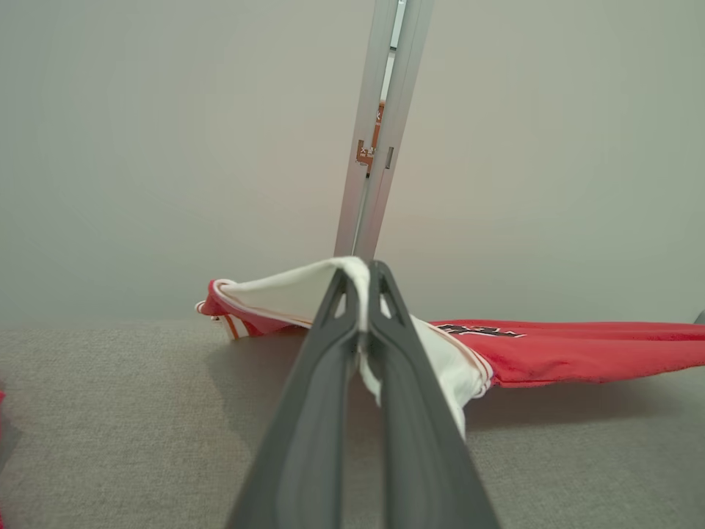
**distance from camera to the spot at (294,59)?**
The spot at (294,59) sits about 0.482 m away.

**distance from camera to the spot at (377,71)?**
The spot at (377,71) sits about 0.508 m away.

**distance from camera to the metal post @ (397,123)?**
The metal post @ (397,123) sits about 0.546 m away.

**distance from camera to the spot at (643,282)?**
The spot at (643,282) sits about 0.801 m away.

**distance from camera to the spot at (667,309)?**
The spot at (667,309) sits about 0.860 m away.

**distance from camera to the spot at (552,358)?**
The spot at (552,358) sits about 0.224 m away.

